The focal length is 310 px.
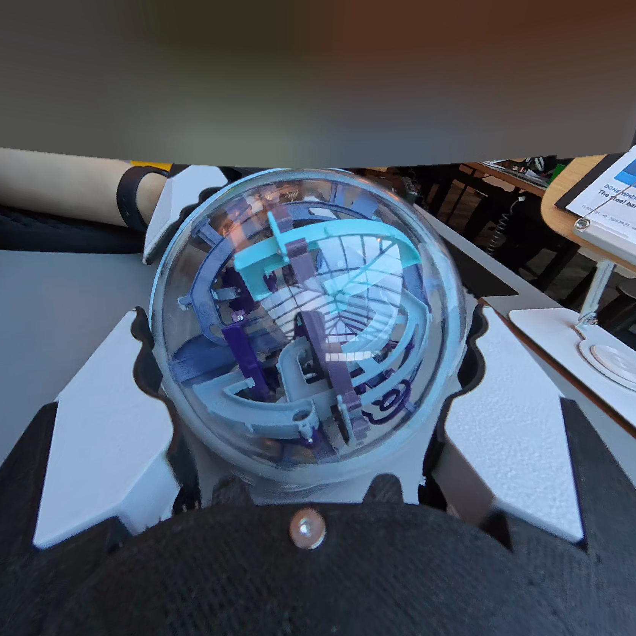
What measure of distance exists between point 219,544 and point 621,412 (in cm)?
42.9

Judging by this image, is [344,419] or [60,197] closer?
[344,419]

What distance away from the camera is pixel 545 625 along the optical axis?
0.136 ft

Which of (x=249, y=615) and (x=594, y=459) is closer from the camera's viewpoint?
(x=249, y=615)

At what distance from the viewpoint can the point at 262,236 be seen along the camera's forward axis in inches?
4.84

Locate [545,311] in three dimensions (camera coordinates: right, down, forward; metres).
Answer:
(0.342, -0.011, 0.465)

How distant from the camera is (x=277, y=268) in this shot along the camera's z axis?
118mm

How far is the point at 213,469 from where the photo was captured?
18.8 centimetres

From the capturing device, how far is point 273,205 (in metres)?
0.12

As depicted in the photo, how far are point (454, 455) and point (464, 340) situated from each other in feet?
0.23

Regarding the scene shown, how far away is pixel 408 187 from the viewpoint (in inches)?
24.73

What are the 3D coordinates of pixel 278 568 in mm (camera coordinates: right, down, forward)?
(-6, 37, 46)

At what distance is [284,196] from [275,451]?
0.10 metres

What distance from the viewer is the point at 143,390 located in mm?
82

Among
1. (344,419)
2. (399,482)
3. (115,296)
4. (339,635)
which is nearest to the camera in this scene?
(339,635)

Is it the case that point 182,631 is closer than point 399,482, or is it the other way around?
point 182,631

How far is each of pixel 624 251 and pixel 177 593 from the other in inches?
16.36

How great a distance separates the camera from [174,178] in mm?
179

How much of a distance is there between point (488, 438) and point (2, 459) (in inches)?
9.30

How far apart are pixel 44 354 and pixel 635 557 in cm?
30.0

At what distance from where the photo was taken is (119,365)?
8.8cm

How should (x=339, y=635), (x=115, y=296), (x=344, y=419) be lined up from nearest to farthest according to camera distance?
(x=339, y=635), (x=344, y=419), (x=115, y=296)

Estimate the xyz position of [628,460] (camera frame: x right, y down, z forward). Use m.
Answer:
(0.276, 0.126, 0.277)
